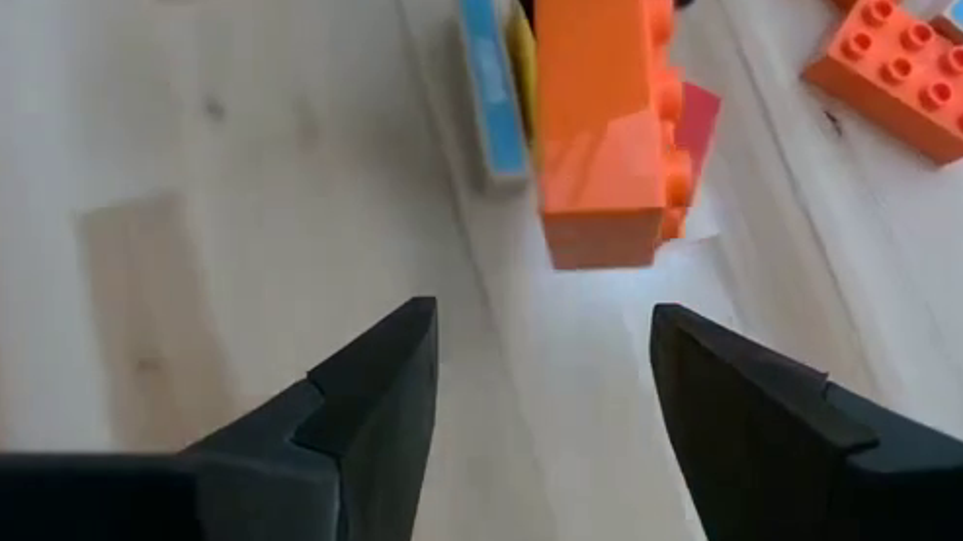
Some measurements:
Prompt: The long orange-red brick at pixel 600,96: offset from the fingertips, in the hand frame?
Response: Right: 7 mm, up: 39 mm, forward: 4 mm.

